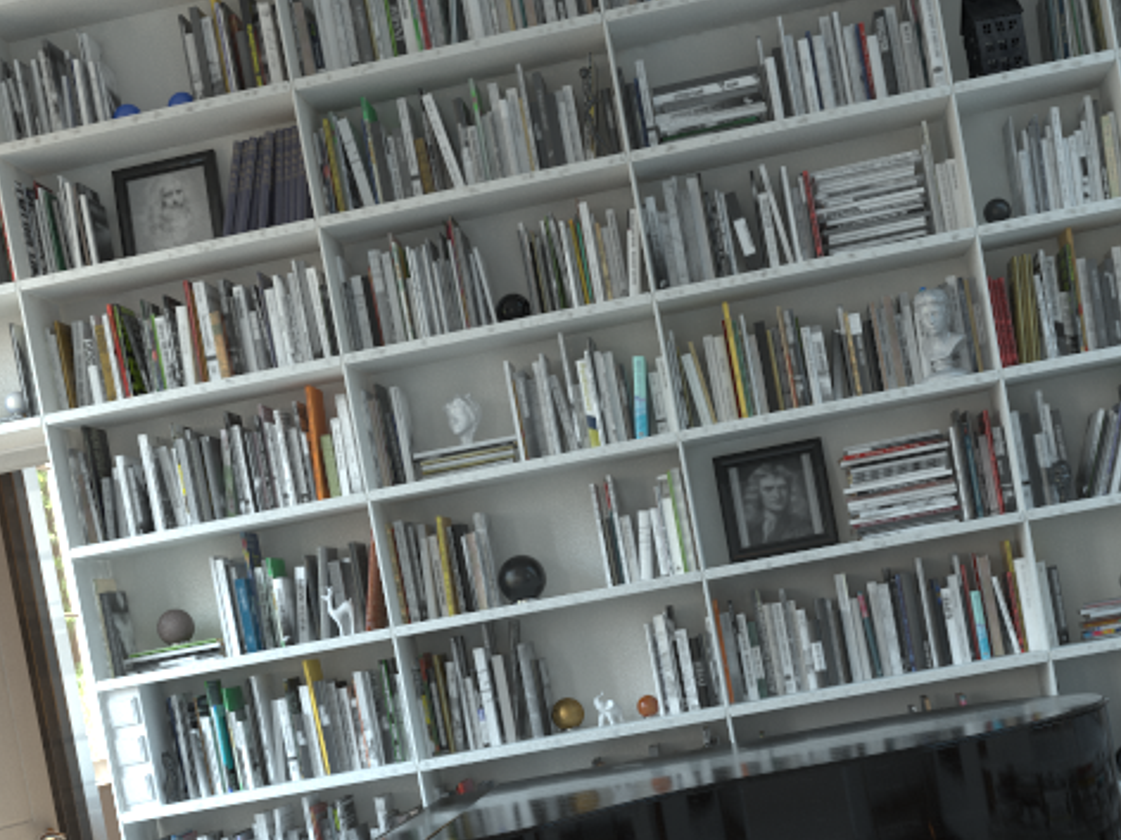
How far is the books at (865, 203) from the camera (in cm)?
561.4
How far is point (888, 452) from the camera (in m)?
5.637
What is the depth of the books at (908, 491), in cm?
564.7
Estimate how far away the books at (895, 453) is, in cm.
565.0
